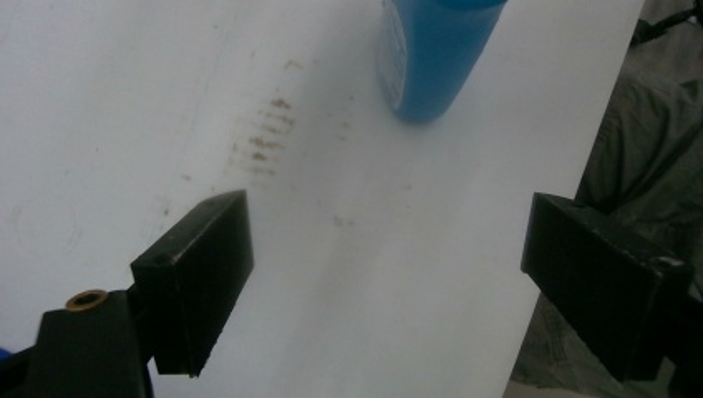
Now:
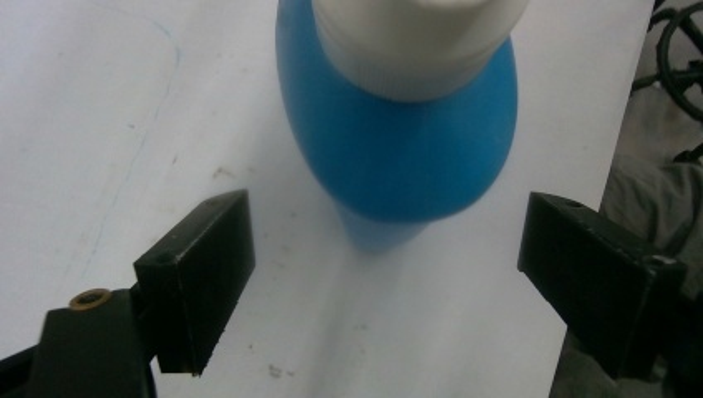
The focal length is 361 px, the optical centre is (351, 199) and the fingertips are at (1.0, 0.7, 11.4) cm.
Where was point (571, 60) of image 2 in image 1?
out of view
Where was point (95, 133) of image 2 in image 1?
[186, 33]
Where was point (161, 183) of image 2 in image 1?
[242, 74]
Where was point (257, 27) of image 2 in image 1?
out of view
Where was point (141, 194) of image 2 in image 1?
[227, 83]
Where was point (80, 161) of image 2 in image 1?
[176, 57]
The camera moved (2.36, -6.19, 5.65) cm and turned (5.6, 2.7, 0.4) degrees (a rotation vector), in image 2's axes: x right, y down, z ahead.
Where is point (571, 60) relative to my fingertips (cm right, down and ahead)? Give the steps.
In image 1: out of view, so can't triangulate
Estimated depth ≈ 24.9 cm
Right of the camera ≈ 15.3 cm
Down from the camera ≈ -9.7 cm
Offset = (right, down, depth) - fingertips = (15.3, -9.7, 24.9) - (1.0, 0.7, 11.4) = (14.3, -10.4, 13.5) cm
Is that point where the fingertips would close? no
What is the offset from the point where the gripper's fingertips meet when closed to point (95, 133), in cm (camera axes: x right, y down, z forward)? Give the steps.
In image 1: (186, 33)
Lens distortion: small
With the camera's turn undone = (186, 33) rotated by (-5.6, -2.7, -0.4) degrees = (171, 72)
Shift in x = 171 - 95 = 76 px
Pixels from centre = 171 - 351 = -180 px
Depth = (focal length × move right - pixels from centre × move ahead) / shift = (361 × 2.36 - (-180) × 5.65) / 76 = (851.96 - (-1017)) / 76 = 1868.96 / 76 = 24.6 cm
Right of the camera ≈ -17.7 cm
Down from the camera ≈ -4.5 cm
Offset = (right, down, depth) - fingertips = (-17.7, -4.5, 24.6) - (1.0, 0.7, 11.4) = (-18.7, -5.2, 13.2) cm
Is that point where the fingertips would close? no
